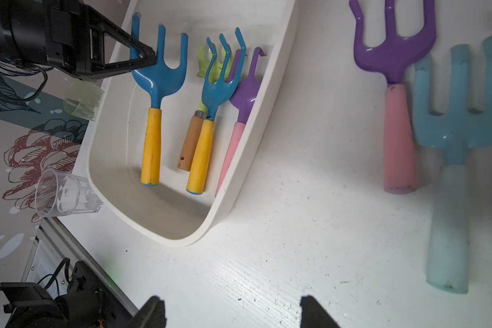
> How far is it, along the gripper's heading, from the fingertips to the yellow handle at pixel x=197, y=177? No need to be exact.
21cm
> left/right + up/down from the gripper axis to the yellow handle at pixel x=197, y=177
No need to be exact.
4cm to the left, then 4cm down
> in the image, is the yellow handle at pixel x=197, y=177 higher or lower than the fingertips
higher
